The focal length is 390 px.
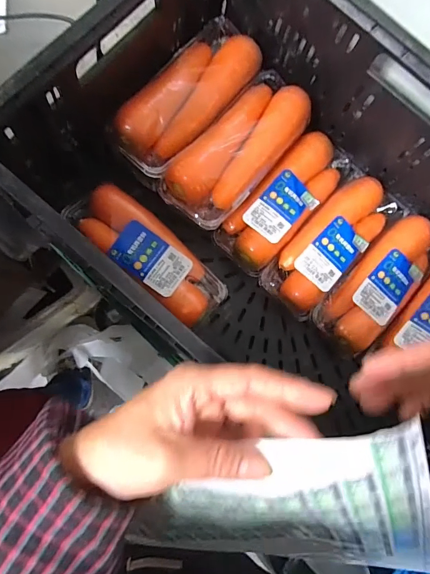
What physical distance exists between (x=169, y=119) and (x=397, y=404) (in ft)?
1.338

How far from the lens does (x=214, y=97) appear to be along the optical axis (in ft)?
1.658

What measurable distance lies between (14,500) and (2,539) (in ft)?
0.073

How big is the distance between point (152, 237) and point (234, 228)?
0.116m

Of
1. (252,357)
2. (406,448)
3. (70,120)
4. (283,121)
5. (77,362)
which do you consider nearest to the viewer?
(406,448)

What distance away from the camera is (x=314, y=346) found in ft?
1.899

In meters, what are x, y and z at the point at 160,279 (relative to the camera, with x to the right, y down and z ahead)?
(-0.071, -0.010, 0.505)

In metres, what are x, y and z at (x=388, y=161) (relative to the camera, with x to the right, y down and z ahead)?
(0.253, -0.183, 0.569)

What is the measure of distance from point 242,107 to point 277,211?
0.471 feet

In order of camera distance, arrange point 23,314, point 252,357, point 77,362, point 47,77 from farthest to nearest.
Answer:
1. point 77,362
2. point 23,314
3. point 252,357
4. point 47,77

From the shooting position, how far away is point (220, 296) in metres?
0.545

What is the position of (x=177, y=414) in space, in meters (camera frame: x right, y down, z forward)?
(-0.021, 0.071, 0.218)

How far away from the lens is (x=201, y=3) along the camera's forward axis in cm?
50.5

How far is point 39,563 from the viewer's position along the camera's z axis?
0.717 ft

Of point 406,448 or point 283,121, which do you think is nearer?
point 406,448

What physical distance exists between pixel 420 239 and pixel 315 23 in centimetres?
31.7

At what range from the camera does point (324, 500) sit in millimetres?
227

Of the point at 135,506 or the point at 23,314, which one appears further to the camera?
the point at 23,314

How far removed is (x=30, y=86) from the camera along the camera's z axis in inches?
14.00

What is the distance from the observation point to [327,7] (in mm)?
440

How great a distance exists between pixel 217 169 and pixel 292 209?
0.421 feet

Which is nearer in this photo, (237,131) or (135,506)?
(135,506)

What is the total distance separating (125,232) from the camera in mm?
512
